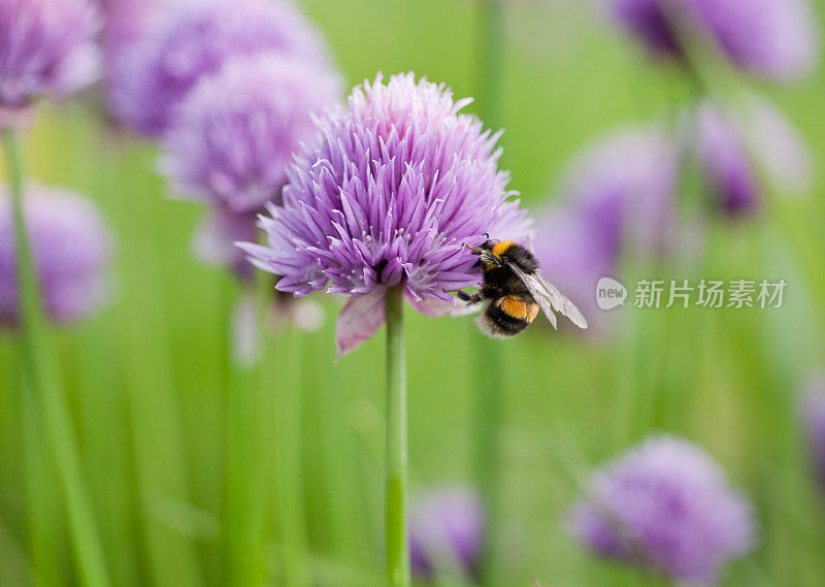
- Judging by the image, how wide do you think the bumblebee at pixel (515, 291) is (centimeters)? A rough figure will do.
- 1 cm
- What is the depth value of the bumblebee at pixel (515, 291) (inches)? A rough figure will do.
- 6 in
